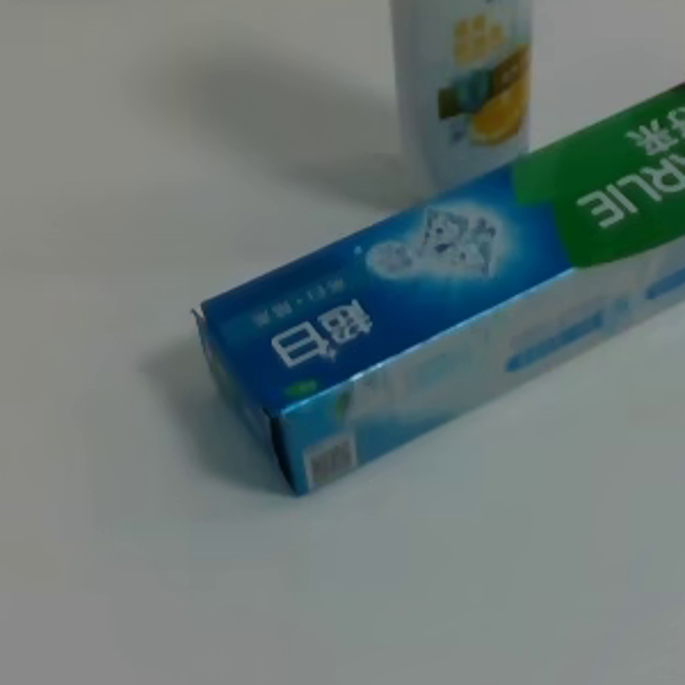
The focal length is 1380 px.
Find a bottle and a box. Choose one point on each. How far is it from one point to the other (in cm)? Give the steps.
Bottle: at (466, 7), depth ≈ 44.2 cm
Box: at (528, 272), depth ≈ 44.7 cm
Difference in the image plane ≈ 8.6 cm
Depth difference = 44.7 - 44.2 = 0.5 cm
Straight-line distance = sqrt(difference in the image plane^2 + depth difference^2) = sqrt(8.6^2 + 0.5^2) = 8.6 cm
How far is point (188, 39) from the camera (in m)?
0.598
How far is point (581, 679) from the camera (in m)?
0.408
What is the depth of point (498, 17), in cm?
45.1
